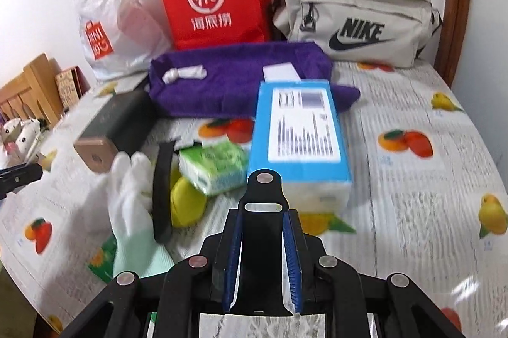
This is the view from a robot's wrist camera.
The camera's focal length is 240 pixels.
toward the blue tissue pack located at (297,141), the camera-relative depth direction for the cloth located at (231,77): closer
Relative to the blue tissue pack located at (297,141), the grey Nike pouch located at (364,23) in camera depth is farther.
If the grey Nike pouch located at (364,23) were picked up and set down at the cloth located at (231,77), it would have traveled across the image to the left.
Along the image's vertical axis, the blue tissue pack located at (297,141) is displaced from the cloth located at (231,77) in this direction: down.
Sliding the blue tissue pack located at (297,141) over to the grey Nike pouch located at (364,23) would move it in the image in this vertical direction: up.
